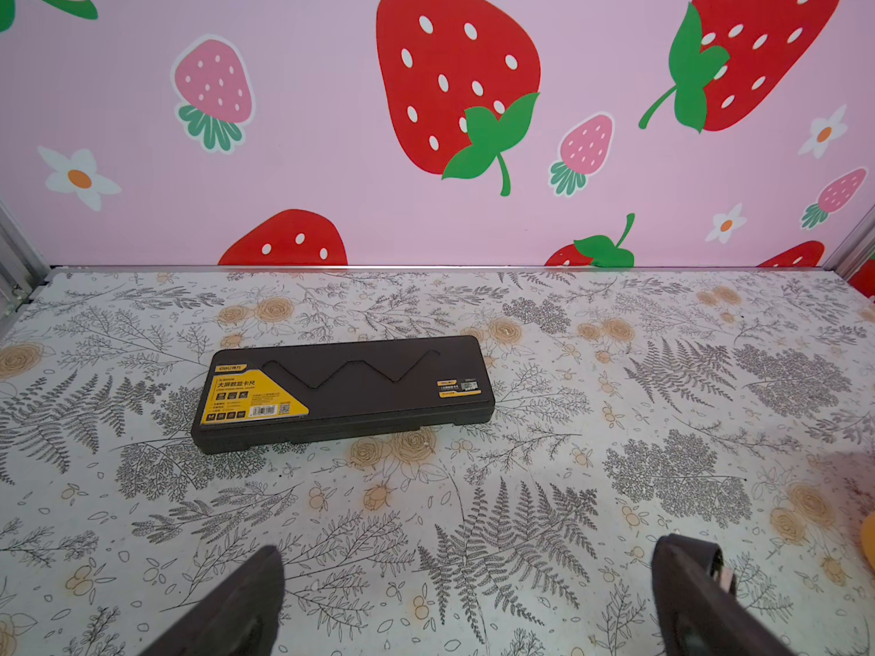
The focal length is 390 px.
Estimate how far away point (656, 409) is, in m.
0.41
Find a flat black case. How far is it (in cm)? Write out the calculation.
Location: (346, 389)
Edges: (198, 404), (486, 370)
Apparent span = √((486 - 198)² + (404 - 370)²) = 290 px
Actual span ≈ 24.5 cm
Depth = focal length × actual span / apparent span = 390 × 24.5 / 290 = 32.9 cm
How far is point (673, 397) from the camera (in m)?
0.42
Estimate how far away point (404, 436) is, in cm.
34.9
